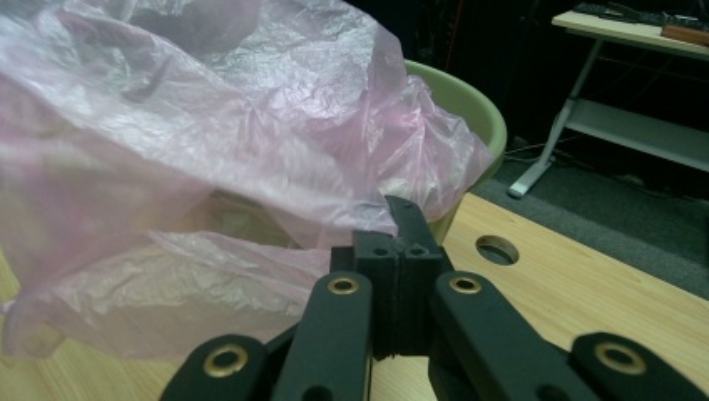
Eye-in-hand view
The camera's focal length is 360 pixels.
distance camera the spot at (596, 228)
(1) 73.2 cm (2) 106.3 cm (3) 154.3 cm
3
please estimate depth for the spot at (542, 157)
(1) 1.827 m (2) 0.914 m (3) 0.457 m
1
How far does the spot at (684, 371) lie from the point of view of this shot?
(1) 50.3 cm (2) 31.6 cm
2
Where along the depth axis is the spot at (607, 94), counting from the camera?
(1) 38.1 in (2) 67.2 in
2
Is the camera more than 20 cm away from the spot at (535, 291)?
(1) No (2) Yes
2
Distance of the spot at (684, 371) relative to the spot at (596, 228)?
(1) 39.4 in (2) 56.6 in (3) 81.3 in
2
